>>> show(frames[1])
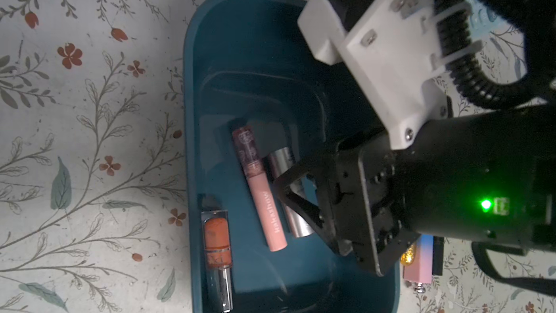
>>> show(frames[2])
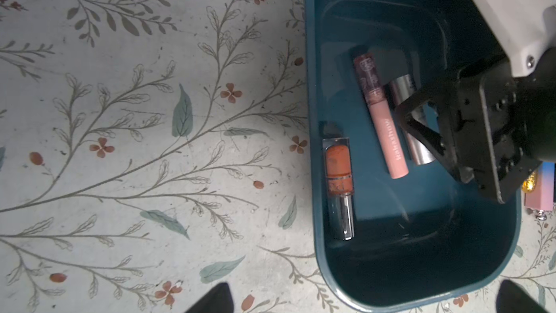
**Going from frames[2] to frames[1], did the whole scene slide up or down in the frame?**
Down

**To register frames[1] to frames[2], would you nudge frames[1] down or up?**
Up

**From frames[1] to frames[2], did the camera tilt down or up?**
Down

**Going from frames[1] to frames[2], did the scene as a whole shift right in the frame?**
Yes

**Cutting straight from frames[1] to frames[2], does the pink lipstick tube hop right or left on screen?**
Right

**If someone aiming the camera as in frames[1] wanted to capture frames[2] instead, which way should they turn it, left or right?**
Left

